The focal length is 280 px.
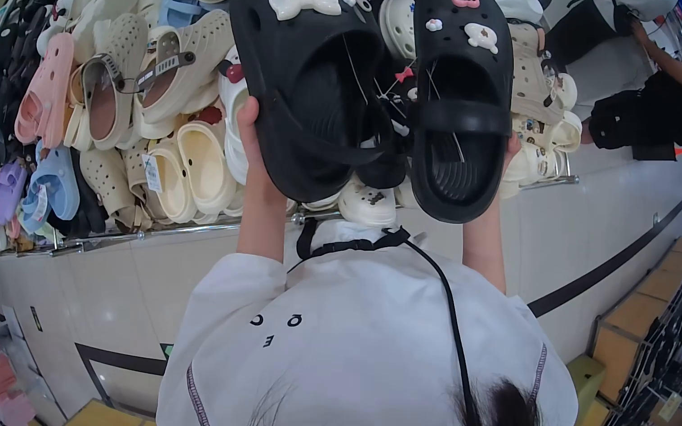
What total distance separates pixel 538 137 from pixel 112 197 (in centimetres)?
100.1

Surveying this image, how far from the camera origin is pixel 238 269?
0.979 feet

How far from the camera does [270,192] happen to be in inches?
11.80

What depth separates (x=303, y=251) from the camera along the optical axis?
42.4 cm

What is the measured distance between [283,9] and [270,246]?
25.9 cm

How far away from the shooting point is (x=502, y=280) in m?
0.35

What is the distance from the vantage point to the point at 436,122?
0.19 metres

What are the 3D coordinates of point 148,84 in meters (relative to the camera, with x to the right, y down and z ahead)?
(-0.323, -0.214, 0.345)

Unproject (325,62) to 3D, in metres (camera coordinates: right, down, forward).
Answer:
(-0.014, -0.146, 0.239)

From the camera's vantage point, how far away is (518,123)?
52.4 centimetres

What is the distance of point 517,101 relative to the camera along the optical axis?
0.44m

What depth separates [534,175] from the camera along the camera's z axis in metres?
0.52

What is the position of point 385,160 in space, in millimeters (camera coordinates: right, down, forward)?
(77, -89, 466)

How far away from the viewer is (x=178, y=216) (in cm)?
51.2

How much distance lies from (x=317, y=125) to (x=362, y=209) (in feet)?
0.81
